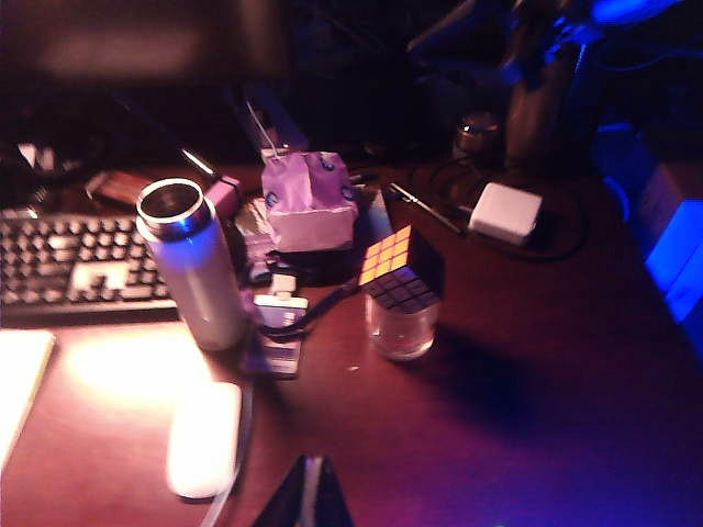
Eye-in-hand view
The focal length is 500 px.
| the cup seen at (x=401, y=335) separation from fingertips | 0.422 m. |
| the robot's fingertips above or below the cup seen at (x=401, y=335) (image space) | Below. |
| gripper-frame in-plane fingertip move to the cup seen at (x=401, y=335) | Right 0.048 m, down 0.233 m. |
